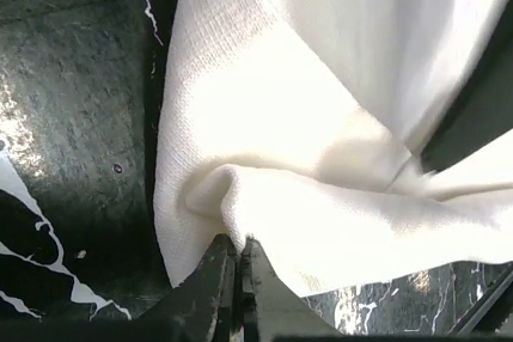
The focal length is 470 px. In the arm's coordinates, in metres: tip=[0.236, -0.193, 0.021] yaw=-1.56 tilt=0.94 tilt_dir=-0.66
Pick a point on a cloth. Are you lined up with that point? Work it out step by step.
Cloth: at (335, 19)
Spot straight below the gripper: (219, 240)
Gap right in the picture ≈ 0.051 m
Gap up in the picture ≈ 0.077 m
Picture right, in the arm's axes = (cos(yaw), sin(yaw)) = (cos(-1.56), sin(-1.56)) = (0.011, -1.000)
Picture up, in the arm's axes = (-sin(yaw), cos(yaw)) = (1.000, 0.011)
Move = gap right * picture right + gap up * picture up = 0.051 * (0.011, -1.000) + 0.077 * (1.000, 0.011) = (0.078, -0.050) m
Goal = tip + move = (0.236, -0.193) + (0.078, -0.050) = (0.314, -0.243) m
Length of the move = sqrt(0.078^2 + (-0.050)^2) = 0.093 m
Lined up (within 0.02 m)? 0.093 >= 0.02, so no
